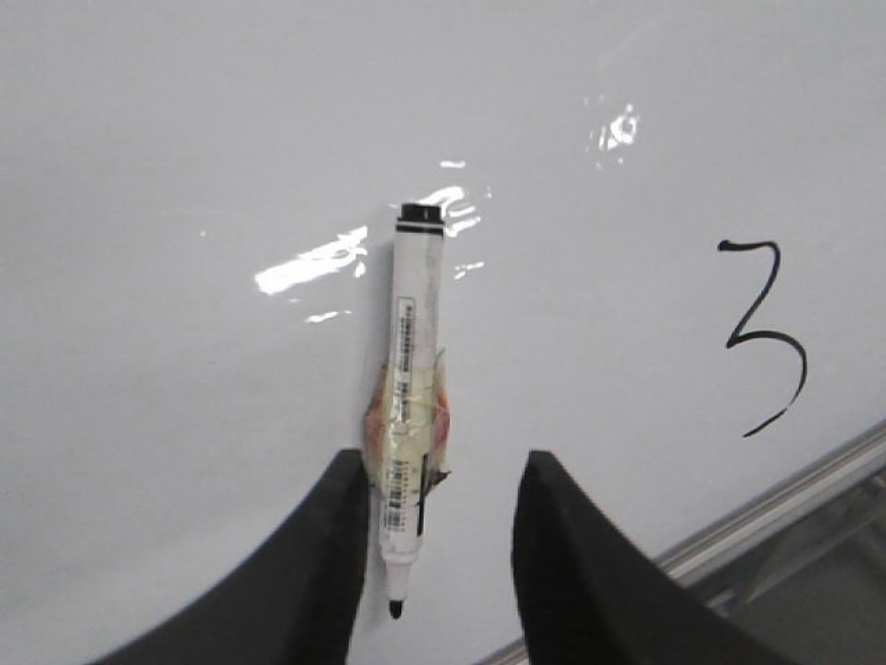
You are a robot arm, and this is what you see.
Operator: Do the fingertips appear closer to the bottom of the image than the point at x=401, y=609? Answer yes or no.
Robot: no
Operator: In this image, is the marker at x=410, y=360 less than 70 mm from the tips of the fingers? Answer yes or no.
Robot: no
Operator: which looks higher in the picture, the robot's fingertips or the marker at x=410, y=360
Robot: the marker at x=410, y=360
